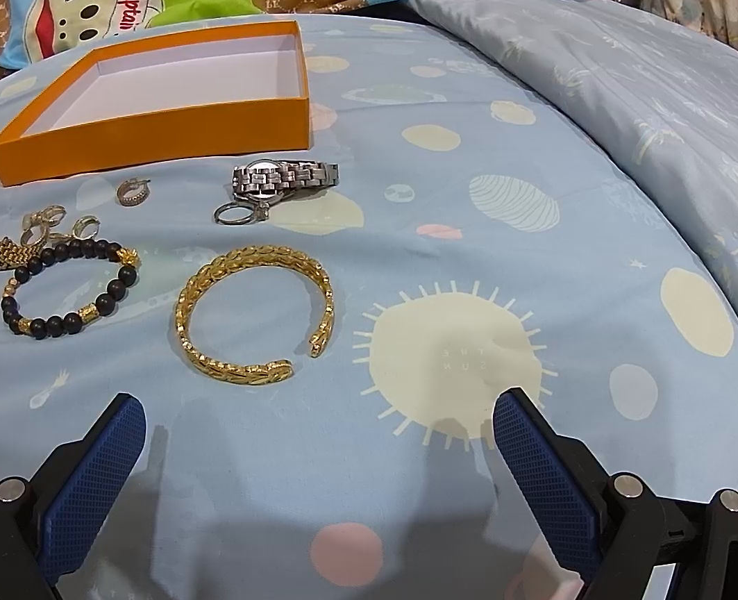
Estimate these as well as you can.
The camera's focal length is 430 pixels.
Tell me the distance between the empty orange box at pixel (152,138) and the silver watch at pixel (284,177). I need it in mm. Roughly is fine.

It comes to 85 mm.

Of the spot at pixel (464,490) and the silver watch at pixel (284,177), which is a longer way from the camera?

I think the silver watch at pixel (284,177).

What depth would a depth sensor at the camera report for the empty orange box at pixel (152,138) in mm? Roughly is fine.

201 mm.

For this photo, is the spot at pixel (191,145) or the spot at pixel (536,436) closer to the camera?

The spot at pixel (536,436) is closer.

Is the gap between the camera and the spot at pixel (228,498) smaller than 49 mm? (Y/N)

N

